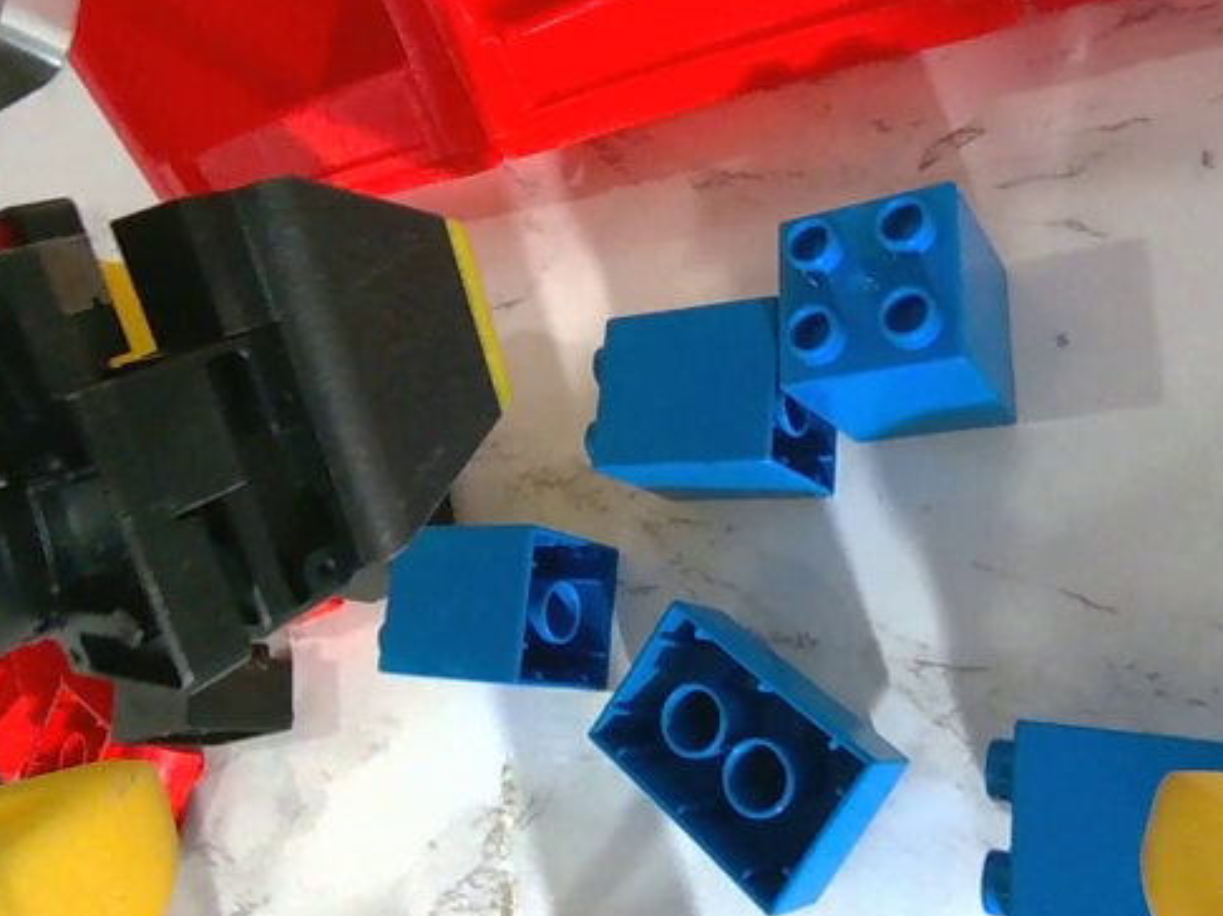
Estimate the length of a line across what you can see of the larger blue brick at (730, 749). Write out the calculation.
Real size ~ 5.0 cm
Endpoints: (629, 671), (852, 844)
Apparent size = sqrt((852 - 629)**2 + (844 - 671)**2) = 282 px
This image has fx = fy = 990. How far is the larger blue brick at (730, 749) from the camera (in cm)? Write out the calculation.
Depth = focal length * real size / apparent size = 990 * 5.0 / 282 = 17.6 cm
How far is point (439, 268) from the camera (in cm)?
16.7
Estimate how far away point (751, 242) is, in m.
0.23
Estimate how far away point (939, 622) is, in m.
0.18
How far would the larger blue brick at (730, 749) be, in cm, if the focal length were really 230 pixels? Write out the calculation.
Depth = focal length * real size / apparent size = 230 * 5.0 / 282 = 4.1 cm
